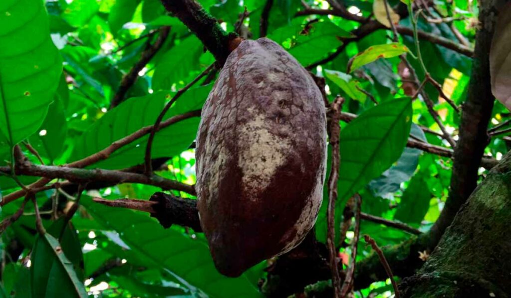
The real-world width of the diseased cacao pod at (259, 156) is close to 8 centimeters.
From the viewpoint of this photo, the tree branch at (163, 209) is 60 centimeters away.
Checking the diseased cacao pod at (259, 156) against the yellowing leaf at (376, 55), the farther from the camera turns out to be the yellowing leaf.
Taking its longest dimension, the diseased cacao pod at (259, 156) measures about 14 centimeters.
